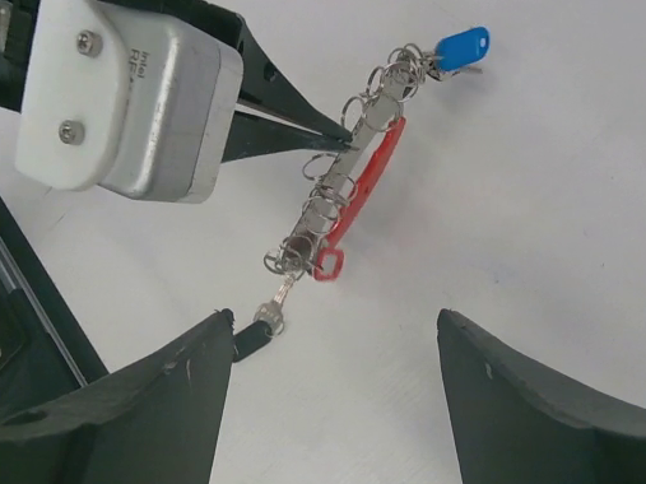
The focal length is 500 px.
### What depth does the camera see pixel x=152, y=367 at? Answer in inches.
Around 3.9 inches.

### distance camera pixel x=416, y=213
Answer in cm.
It's about 39.9 centimeters away.

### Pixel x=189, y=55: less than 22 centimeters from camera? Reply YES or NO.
YES

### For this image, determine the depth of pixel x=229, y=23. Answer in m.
I'd estimate 0.166 meters.

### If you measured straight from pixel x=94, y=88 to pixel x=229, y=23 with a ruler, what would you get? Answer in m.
It's about 0.068 meters.

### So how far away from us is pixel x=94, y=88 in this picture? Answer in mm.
Pixel x=94, y=88 sits about 113 millimeters away.

